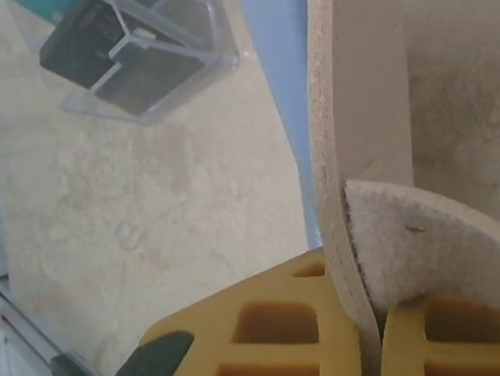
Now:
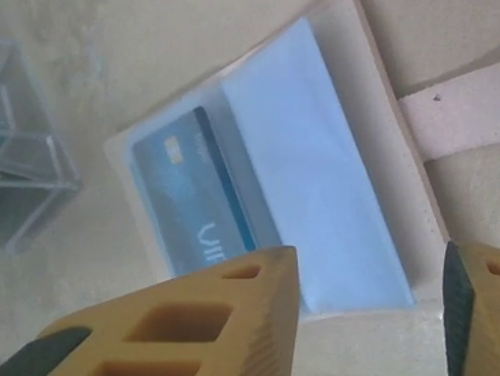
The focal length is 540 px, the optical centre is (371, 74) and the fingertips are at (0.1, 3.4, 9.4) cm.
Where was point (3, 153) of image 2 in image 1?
[159, 9]
